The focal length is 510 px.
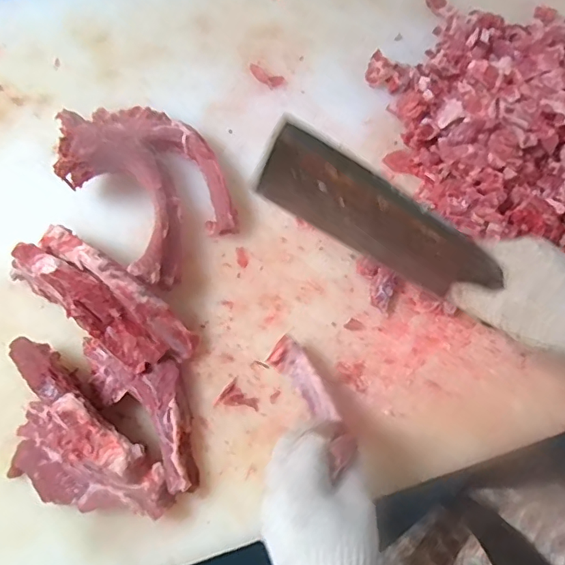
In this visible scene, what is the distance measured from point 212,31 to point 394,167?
0.32 m

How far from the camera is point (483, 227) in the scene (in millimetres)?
602

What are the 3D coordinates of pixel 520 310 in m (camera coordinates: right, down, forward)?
(0.188, 0.022, 0.403)

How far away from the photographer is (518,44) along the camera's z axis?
2.211ft

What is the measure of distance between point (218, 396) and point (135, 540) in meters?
0.17

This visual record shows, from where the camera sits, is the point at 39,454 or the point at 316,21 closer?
the point at 39,454

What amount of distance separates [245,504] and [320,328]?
20.8 cm

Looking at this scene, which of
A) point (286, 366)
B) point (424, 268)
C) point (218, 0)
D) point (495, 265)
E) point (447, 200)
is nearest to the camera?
point (495, 265)

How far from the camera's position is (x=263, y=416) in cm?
57.5

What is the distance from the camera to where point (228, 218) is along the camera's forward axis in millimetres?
591

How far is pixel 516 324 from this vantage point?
0.41 metres

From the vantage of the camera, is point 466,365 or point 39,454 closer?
point 39,454

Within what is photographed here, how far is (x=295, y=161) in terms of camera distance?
419 millimetres

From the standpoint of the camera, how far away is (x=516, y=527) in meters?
0.43

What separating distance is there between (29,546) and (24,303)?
26.2 centimetres

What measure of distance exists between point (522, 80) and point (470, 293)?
33.0 centimetres

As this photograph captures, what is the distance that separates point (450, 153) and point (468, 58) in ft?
0.47

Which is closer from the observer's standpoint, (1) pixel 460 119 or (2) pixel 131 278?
(2) pixel 131 278

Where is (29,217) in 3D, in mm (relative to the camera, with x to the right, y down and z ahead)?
(-315, -81, 633)

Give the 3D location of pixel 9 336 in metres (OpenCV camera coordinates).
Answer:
(-0.314, 0.062, 0.586)

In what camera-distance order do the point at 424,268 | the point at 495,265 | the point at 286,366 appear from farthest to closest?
the point at 286,366 → the point at 424,268 → the point at 495,265

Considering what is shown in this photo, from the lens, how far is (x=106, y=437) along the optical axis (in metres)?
0.50

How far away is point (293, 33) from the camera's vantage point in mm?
717
